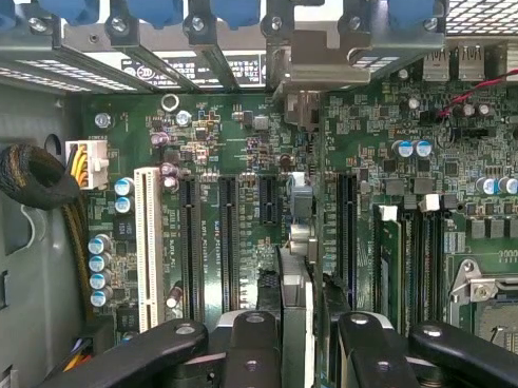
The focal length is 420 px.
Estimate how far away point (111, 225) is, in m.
0.215
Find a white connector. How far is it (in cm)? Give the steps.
Position in the image: (96, 163)
Edges: (87, 140), (87, 189)
Span in the image = 189 − 140 = 49 px
Real span ≈ 2.3 cm
Distance = focal length × real span / span in the image = 420 × 2.3 / 49 = 19.7 cm
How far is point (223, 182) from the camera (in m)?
0.217
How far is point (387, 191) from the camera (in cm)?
21.9
